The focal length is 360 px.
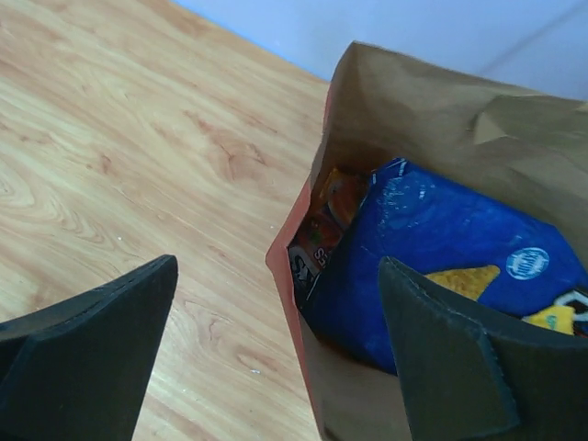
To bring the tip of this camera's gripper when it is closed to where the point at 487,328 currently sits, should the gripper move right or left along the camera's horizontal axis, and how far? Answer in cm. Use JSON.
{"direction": "right", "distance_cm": 4.8}

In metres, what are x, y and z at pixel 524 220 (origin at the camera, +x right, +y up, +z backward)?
(0.170, -0.001, -0.258)

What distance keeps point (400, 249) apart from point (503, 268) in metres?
0.086

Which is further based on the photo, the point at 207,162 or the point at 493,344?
the point at 207,162

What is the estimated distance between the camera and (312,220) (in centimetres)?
34.5

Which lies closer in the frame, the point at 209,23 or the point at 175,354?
the point at 175,354

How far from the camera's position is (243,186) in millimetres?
437

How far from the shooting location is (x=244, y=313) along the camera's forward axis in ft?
1.331

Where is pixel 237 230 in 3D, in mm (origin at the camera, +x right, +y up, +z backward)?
(-64, -14, -426)

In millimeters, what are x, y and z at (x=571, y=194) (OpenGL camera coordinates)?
(188, 16, -238)

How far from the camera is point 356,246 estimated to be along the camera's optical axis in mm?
262

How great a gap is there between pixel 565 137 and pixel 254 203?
308 mm

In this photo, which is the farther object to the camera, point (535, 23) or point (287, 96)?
point (287, 96)

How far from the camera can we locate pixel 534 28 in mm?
267

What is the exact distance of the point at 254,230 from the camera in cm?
42.6

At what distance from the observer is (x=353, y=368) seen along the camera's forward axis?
0.945 feet

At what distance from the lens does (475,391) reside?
7.2 centimetres

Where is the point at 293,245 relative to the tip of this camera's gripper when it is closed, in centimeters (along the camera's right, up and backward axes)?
(0.8, -0.7, -19.8)

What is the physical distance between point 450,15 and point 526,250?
0.654ft

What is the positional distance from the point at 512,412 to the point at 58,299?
46.9cm

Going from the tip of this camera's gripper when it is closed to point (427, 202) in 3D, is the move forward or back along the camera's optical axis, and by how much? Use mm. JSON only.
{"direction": "forward", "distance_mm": 92}

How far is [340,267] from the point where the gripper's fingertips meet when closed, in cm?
13.3

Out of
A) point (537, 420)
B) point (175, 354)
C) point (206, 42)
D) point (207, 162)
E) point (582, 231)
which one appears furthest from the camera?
point (206, 42)

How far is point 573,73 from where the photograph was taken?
11.03 inches

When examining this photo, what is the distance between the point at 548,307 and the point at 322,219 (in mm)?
201

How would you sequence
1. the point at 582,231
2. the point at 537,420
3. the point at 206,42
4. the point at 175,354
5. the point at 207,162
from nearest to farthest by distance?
the point at 537,420
the point at 582,231
the point at 175,354
the point at 207,162
the point at 206,42

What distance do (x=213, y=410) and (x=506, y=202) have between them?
1.157ft
